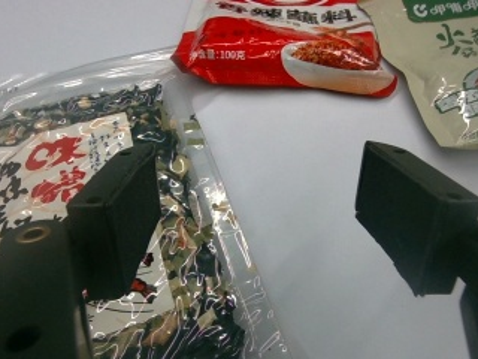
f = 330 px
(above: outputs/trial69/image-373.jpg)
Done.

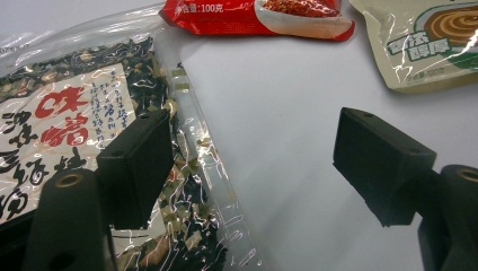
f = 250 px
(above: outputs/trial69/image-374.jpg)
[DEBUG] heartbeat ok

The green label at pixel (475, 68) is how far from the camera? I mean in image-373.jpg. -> Approx. 20.0 centimeters
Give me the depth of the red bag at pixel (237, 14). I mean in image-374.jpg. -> Approx. 17.8 centimeters
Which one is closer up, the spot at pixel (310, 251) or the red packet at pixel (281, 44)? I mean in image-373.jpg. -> The spot at pixel (310, 251)
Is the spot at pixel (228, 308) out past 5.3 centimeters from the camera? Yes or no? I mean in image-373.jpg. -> Yes
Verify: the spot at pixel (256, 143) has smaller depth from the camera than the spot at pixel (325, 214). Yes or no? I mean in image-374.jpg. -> No
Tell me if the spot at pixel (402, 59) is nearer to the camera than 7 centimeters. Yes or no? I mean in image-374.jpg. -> No
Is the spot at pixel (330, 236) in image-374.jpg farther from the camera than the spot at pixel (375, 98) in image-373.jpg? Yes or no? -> No
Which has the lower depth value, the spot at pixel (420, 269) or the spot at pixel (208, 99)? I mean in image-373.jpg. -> The spot at pixel (420, 269)
